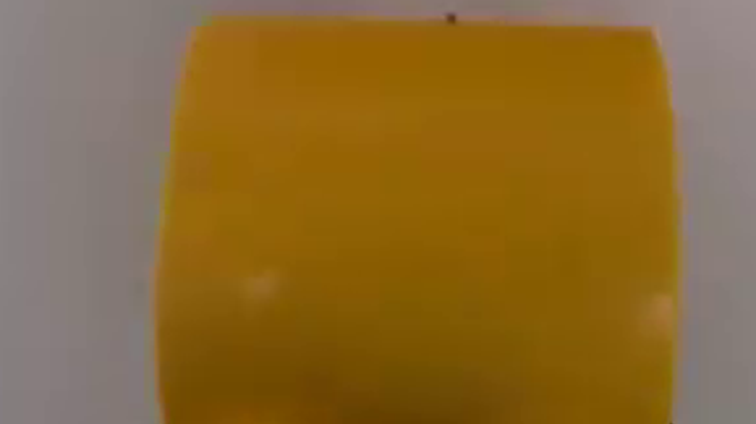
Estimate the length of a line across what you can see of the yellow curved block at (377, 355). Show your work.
Actual size: about 3.4 cm
Edges: (158, 355), (676, 355)
Size in pixels = 676 - 158 = 518 px
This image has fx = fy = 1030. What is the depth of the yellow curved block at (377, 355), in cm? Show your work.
Distance = focal length * actual size / size in pixels = 1030 * 3.4 / 518 = 6.8 cm
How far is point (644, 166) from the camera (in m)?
0.069
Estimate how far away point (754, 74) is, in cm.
9.9
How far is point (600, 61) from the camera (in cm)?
7.5
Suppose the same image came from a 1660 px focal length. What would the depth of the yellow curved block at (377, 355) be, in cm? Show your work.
Distance = focal length * actual size / size in pixels = 1660 * 3.4 / 518 = 10.9 cm
